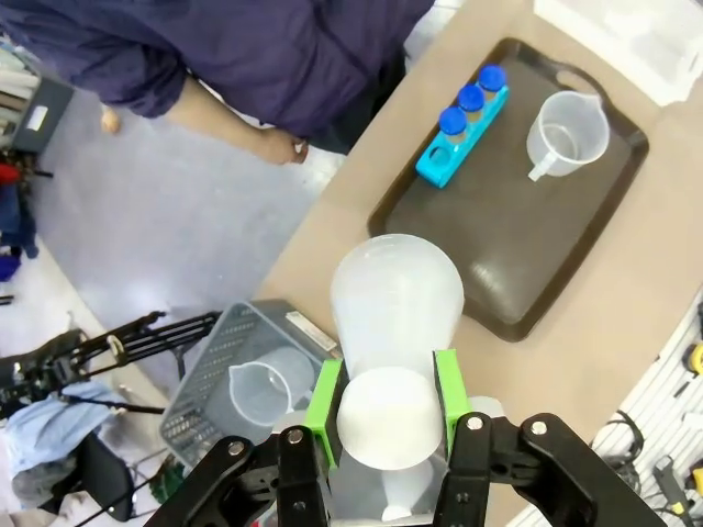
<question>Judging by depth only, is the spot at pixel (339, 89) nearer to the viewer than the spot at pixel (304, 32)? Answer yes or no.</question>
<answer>No</answer>
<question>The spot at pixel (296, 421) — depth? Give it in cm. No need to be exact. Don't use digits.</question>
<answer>Twelve centimetres</answer>
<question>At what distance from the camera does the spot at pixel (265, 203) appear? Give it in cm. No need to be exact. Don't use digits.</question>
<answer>One hundred sixty-one centimetres</answer>
